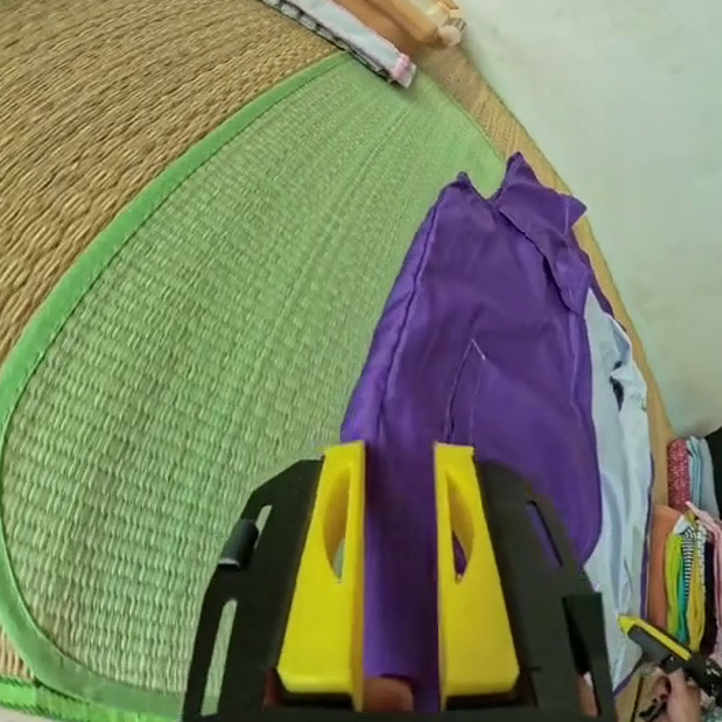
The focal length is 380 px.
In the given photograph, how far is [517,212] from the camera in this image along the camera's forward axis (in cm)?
66.6

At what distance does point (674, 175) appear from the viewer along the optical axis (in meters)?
0.877

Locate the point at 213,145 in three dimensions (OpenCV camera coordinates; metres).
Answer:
(-0.123, -0.185, 0.294)

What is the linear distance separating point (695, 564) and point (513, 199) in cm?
119.9

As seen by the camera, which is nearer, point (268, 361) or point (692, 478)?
point (268, 361)

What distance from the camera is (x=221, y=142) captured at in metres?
0.301

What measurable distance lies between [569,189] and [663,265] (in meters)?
0.454

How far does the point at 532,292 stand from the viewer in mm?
579

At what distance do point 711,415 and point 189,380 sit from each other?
2315 mm

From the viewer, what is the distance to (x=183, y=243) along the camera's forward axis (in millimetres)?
253

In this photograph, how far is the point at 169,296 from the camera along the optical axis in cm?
23.5

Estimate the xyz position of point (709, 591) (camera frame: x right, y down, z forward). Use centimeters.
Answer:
(109.0, 63.9, 71.6)

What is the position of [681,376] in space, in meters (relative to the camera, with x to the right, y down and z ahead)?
(1.483, -0.025, 1.417)

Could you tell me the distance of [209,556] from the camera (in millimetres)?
194

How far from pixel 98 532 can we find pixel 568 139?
1316mm

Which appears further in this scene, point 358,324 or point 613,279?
point 613,279

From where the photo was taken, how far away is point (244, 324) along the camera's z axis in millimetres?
266

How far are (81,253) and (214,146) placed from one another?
149 millimetres

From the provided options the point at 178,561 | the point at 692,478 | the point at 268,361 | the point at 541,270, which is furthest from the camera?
the point at 692,478

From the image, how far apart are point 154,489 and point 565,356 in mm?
630

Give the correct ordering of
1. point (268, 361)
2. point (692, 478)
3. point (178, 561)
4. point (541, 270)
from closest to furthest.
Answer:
point (178, 561), point (268, 361), point (541, 270), point (692, 478)

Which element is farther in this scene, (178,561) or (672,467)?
(672,467)

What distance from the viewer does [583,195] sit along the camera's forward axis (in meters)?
1.073
